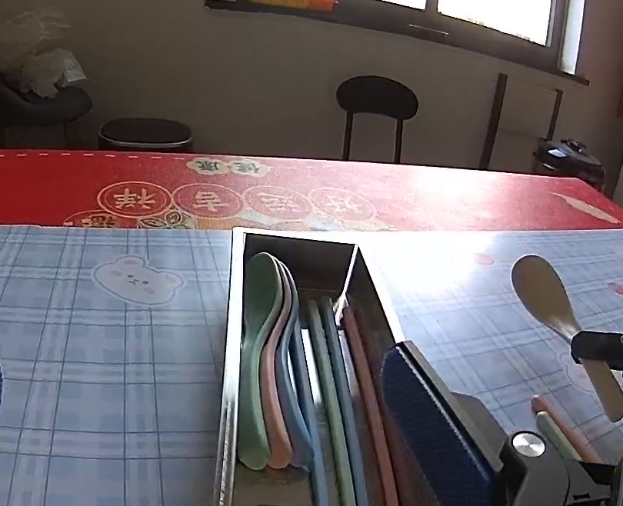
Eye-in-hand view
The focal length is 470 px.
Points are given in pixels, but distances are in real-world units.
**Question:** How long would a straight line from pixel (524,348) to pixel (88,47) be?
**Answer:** 46.0 in.

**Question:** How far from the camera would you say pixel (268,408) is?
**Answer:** 8.5 in.

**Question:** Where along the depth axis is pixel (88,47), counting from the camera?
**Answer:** 40.6 in.

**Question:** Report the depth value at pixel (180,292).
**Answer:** 12.4 in.

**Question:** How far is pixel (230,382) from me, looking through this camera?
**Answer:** 7.9 in.

